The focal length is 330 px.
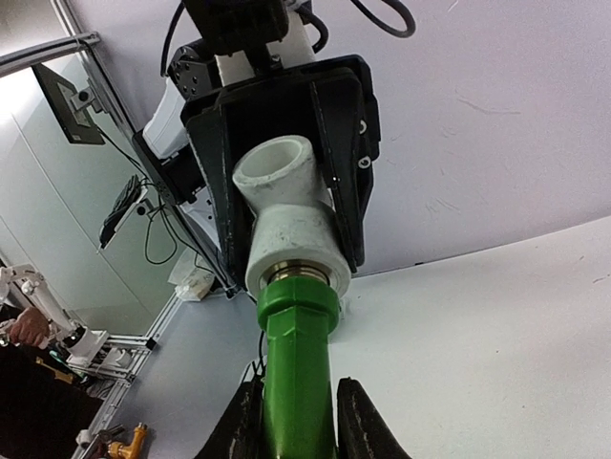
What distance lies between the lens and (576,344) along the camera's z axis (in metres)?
0.34

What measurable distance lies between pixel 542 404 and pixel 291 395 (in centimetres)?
43.7

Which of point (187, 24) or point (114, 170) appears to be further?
point (114, 170)

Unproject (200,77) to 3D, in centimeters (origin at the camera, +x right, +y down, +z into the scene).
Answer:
(-8.0, -12.4, 24.1)

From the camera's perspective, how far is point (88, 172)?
4.346ft

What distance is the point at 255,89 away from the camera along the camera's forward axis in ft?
0.48

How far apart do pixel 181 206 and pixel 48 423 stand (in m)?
0.77

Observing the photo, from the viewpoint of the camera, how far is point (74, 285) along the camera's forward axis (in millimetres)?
1985

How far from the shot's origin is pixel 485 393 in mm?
368

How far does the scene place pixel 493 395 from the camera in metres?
0.36

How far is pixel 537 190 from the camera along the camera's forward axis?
51.0cm

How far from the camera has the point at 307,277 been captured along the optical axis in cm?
10.1

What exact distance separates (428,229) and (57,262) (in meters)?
2.34

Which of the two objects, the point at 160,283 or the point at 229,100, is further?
the point at 160,283

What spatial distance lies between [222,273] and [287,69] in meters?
0.73

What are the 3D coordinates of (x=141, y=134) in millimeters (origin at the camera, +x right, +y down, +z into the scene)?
(-222, -136, 418)

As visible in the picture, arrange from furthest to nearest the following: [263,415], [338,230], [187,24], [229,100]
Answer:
[187,24] → [229,100] → [338,230] → [263,415]

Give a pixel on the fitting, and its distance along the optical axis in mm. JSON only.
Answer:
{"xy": [287, 230], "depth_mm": 109}
